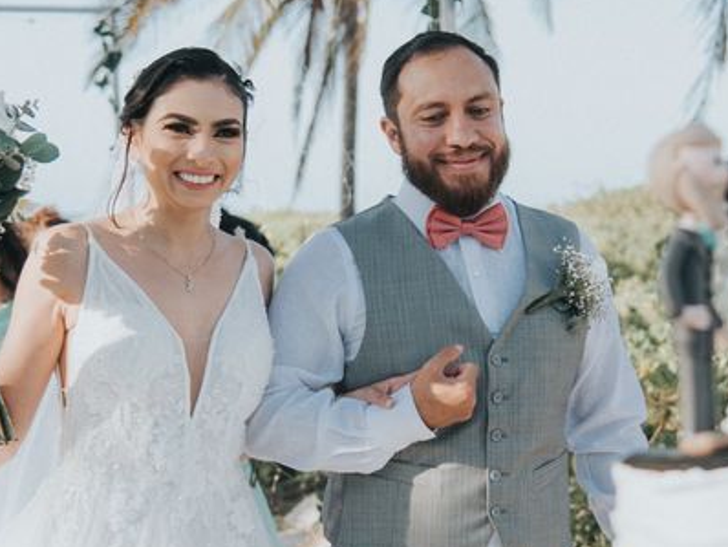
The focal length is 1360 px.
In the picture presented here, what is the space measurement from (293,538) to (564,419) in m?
4.91

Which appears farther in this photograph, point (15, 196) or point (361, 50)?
point (361, 50)

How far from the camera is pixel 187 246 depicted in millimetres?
2930

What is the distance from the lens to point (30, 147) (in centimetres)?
278

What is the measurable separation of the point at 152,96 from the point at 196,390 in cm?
62

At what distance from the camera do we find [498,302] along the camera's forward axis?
282 centimetres

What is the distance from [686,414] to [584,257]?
48.2 inches

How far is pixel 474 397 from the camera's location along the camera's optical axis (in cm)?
259

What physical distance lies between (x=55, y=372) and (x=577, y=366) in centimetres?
109

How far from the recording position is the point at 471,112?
2.78 metres

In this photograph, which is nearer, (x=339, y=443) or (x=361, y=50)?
(x=339, y=443)

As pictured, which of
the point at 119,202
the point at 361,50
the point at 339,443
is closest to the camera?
the point at 339,443

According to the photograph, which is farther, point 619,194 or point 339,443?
point 619,194

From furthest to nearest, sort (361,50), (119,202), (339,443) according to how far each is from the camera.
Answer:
1. (361,50)
2. (119,202)
3. (339,443)

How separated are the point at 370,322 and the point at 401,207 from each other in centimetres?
28

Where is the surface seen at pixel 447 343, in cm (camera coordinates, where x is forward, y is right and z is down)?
(275, 17, 14)

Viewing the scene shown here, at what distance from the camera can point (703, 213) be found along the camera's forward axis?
1590mm

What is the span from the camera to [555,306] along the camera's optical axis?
2785 mm

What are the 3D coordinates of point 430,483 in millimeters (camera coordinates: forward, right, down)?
(2710, 132, 416)

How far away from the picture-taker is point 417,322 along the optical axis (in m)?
2.76

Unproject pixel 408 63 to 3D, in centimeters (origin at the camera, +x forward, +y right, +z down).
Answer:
(284, 9, -44)

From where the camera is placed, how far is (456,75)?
2761 mm

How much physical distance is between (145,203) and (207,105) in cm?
30
